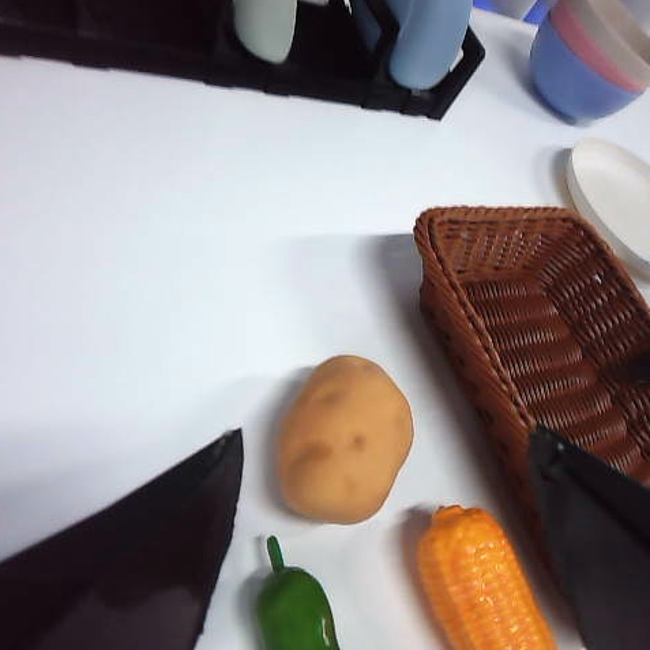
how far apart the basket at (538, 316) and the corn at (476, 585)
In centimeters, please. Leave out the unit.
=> 24.8
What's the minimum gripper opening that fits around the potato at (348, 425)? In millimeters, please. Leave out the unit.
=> 63
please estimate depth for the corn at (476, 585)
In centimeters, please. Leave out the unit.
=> 28.9
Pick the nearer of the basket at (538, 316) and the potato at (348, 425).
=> potato
